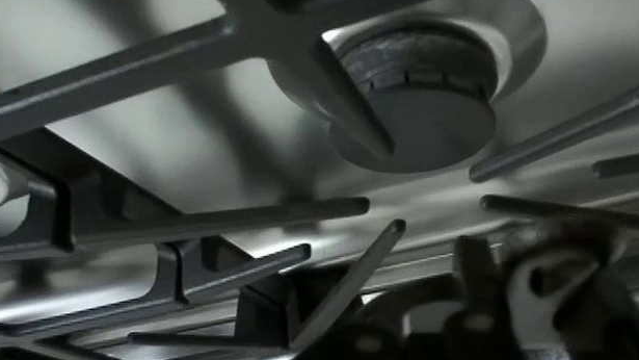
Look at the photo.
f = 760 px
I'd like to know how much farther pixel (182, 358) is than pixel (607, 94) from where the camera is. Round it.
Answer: ~13 centimetres
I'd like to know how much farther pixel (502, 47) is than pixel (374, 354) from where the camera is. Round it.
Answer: ~18 centimetres
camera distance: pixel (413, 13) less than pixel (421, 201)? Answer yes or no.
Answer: yes
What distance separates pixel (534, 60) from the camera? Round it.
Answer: ~30 centimetres
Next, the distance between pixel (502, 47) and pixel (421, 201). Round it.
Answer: ~8 centimetres
